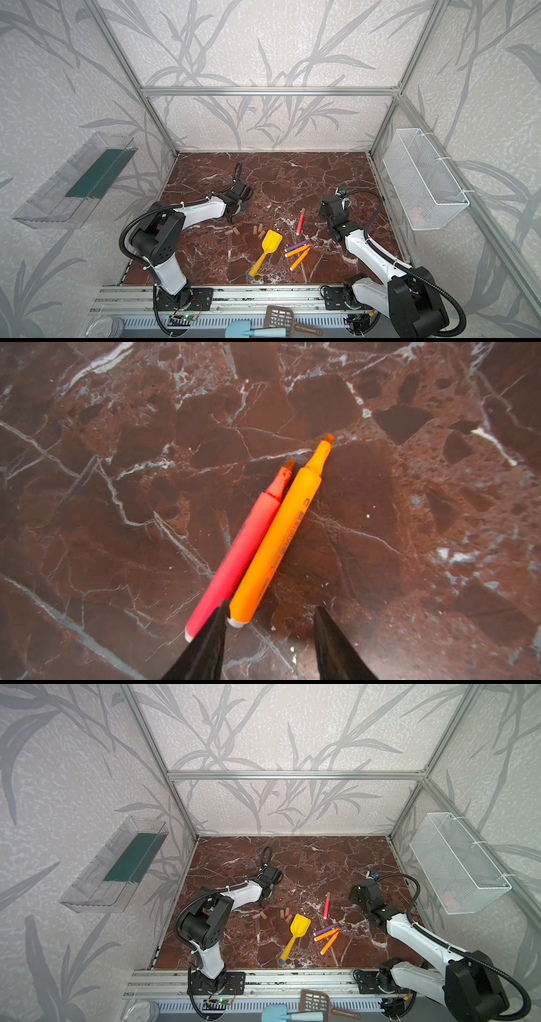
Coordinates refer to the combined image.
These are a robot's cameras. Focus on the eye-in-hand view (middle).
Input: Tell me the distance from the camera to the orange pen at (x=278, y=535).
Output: About 11.3cm.
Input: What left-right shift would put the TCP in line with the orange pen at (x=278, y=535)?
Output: 0.6cm to the right.
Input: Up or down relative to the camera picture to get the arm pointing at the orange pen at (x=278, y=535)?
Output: Up.
